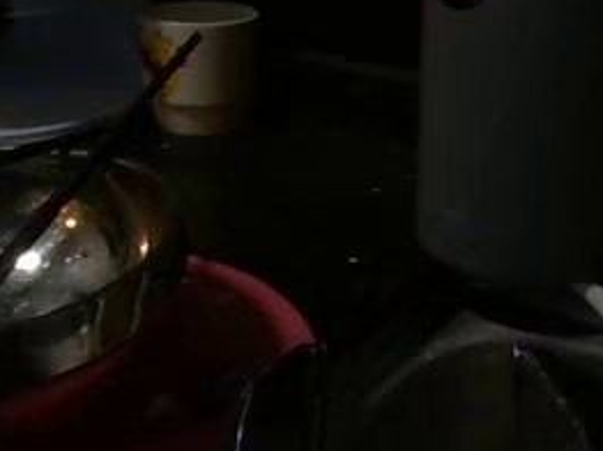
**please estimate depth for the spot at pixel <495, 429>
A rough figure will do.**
The range from the camera to the spot at pixel <495, 429> is 46 centimetres.

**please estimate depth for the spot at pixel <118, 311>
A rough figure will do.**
The range from the camera to the spot at pixel <118, 311> is 30 centimetres.

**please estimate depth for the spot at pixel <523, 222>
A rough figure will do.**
The range from the camera to the spot at pixel <523, 222> is 44 centimetres.

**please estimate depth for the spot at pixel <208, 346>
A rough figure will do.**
The range from the camera to the spot at pixel <208, 346> is 39 centimetres.

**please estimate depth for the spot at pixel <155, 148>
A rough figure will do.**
The range from the camera to the spot at pixel <155, 148> is 62 centimetres.

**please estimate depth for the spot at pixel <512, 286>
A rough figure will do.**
The range from the camera to the spot at pixel <512, 286> is 46 centimetres.

